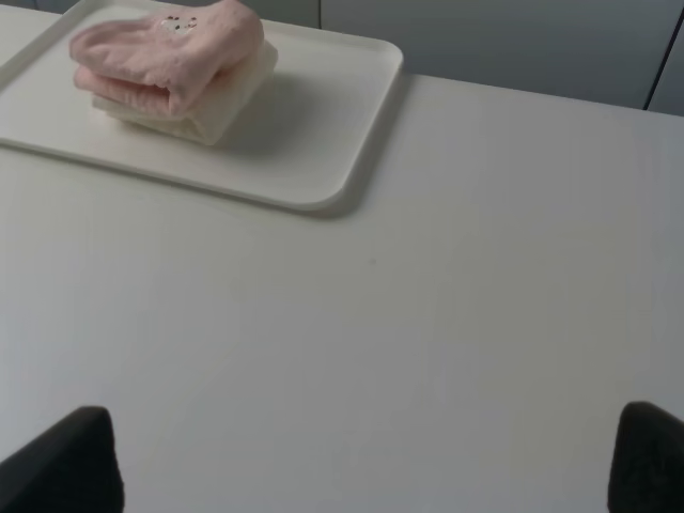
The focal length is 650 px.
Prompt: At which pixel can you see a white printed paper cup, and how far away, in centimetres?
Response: I can't find the white printed paper cup in this picture.

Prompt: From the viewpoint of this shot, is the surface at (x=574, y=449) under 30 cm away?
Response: no

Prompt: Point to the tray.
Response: (x=321, y=160)

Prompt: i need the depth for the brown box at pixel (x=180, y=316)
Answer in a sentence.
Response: I can't find the brown box in this picture.

